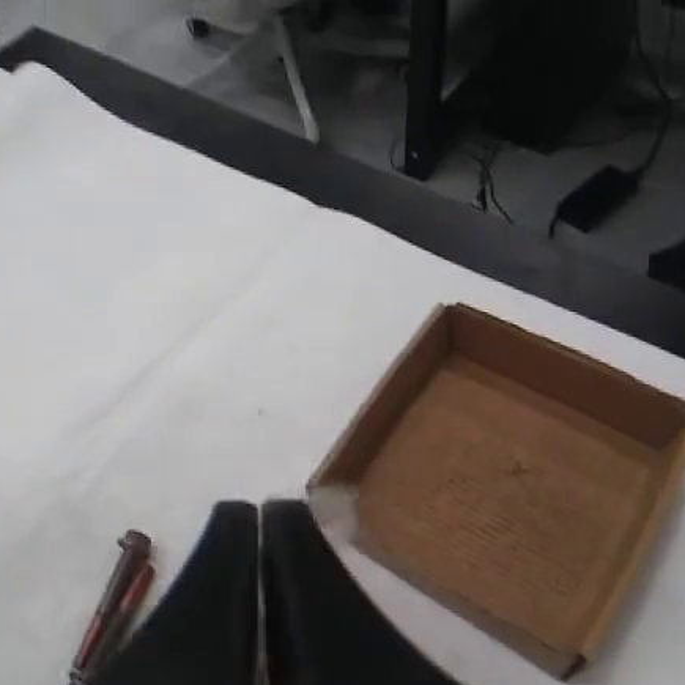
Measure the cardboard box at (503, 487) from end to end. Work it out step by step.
Real span ≈ 16.3 cm
Opposite edges: (435, 594), (587, 357)
Span in pixels = √((587 - 435)² + (594 - 357)²) = 282 px
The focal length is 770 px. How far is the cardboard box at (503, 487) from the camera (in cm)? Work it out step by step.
Depth = focal length × real span / span in pixels = 770 × 16.3 / 282 = 44.5 cm
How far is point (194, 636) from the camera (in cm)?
7.9
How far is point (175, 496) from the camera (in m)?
0.467
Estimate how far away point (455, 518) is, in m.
0.439
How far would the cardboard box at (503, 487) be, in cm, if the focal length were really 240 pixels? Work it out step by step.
Depth = focal length × real span / span in pixels = 240 × 16.3 / 282 = 13.9 cm
